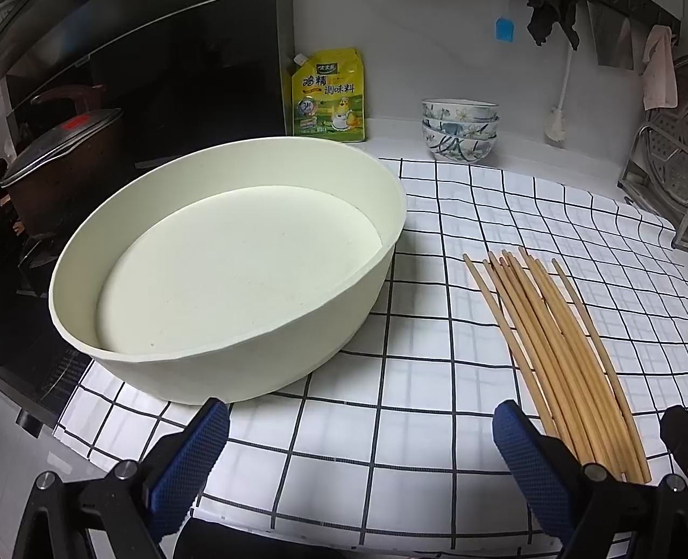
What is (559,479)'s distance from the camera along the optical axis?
56mm

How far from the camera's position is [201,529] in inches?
5.14

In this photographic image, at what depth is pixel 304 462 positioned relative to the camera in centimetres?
16.4

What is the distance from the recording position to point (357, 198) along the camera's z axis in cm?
31.5

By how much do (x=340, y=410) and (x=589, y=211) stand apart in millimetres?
433

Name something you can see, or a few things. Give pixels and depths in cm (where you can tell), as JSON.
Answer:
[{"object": "yellow seasoning pouch", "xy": [328, 97], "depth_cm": 51.4}, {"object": "lidded pot", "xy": [61, 164]}, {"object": "wide cream round basin", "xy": [222, 271], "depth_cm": 25.9}]

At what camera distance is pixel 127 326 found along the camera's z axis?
0.715 ft

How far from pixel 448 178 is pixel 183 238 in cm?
33.0

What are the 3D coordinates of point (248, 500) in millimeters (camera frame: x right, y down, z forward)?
(-54, 118, 145)

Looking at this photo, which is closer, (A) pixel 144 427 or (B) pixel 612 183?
(A) pixel 144 427

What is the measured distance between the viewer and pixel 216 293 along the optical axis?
0.241 meters

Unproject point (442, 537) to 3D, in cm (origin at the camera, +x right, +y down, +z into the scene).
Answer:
(4.9, 13.1, 12.5)

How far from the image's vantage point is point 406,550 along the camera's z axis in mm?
121

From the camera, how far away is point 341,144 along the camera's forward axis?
30.4 cm

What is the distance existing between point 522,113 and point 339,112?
331 mm

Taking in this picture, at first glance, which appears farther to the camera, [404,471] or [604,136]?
[604,136]

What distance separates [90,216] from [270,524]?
0.982 ft
